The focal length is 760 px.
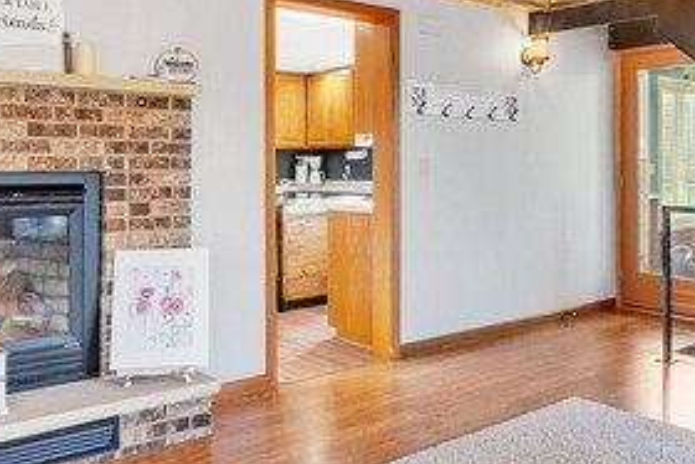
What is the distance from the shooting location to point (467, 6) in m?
5.18

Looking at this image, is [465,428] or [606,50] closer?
[465,428]

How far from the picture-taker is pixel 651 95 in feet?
20.1

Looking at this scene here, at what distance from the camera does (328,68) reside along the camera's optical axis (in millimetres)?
7536

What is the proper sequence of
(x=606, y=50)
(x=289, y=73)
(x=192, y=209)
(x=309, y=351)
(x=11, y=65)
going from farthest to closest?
(x=289, y=73) > (x=606, y=50) > (x=309, y=351) > (x=192, y=209) > (x=11, y=65)

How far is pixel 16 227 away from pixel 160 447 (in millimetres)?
1165

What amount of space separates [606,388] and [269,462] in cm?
203

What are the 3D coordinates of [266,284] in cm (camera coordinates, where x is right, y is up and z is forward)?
(-44, -27, 422)

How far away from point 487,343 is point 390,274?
38.5 inches

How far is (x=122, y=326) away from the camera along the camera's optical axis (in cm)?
350

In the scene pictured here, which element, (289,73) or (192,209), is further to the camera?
(289,73)

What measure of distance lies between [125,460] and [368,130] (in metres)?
2.68

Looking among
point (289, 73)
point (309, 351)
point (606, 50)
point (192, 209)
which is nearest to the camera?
point (192, 209)

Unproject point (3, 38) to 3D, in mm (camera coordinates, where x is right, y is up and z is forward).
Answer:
(-1488, 845, 3243)

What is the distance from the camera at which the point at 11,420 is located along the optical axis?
300 centimetres

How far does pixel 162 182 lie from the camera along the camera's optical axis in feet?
12.3

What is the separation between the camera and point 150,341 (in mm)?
3535

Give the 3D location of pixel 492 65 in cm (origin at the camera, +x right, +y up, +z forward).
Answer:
(105, 121, 535)

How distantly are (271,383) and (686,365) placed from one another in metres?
2.51

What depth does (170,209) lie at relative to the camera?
379 centimetres

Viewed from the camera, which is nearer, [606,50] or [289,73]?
[606,50]

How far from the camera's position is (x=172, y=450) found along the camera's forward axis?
341 cm

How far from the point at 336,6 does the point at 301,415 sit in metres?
2.34
